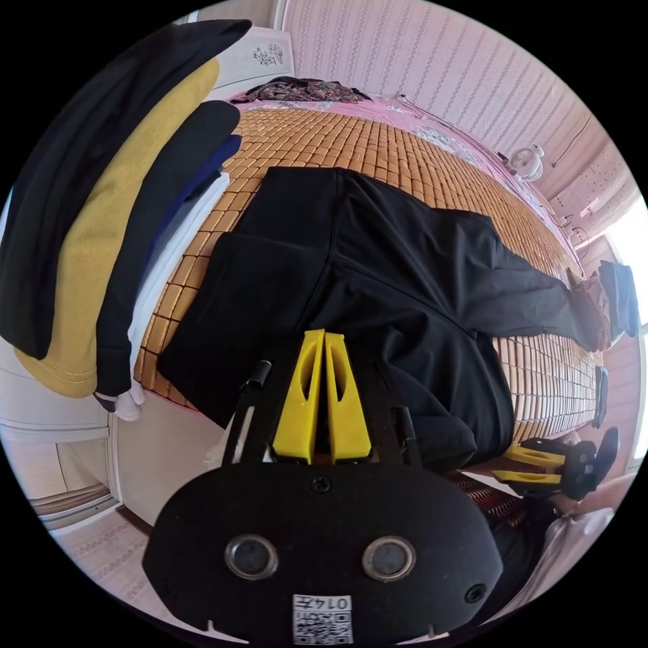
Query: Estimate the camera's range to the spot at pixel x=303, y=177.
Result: around 25.9 centimetres
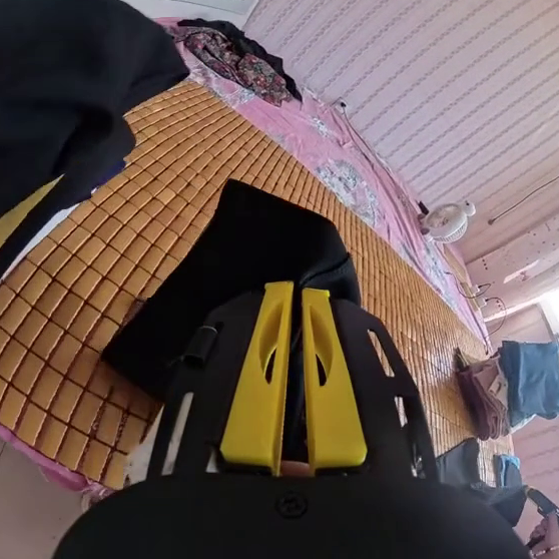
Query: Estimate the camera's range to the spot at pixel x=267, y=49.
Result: around 157.9 centimetres
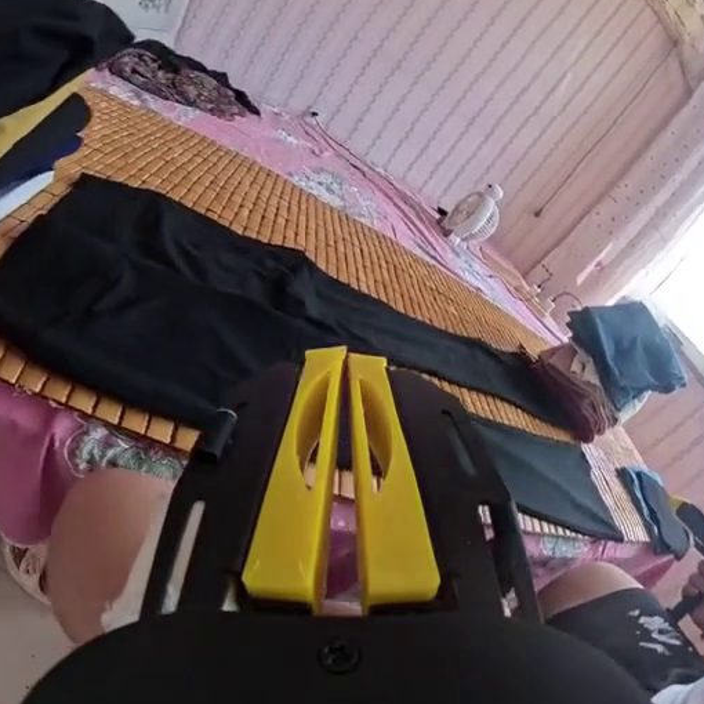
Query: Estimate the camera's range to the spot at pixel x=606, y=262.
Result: around 217.0 centimetres
